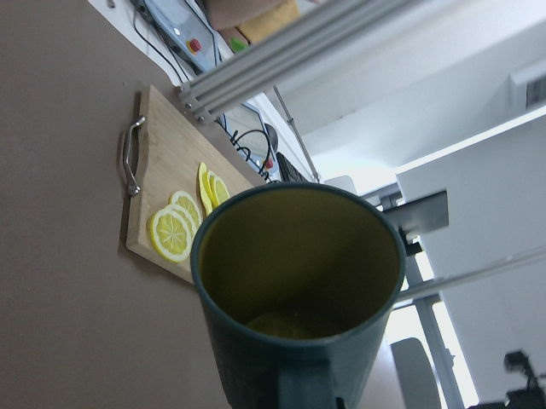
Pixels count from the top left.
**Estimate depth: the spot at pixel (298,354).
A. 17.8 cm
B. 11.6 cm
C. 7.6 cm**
B. 11.6 cm

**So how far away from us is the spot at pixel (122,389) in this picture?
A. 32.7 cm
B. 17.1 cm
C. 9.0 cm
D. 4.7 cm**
A. 32.7 cm

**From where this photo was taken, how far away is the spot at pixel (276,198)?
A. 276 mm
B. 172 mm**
B. 172 mm

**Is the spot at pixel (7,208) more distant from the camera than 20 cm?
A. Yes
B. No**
A. Yes

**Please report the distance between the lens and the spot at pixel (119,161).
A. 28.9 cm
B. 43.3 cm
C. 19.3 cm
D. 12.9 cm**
B. 43.3 cm

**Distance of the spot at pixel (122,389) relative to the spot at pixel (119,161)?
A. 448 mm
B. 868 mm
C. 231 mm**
C. 231 mm

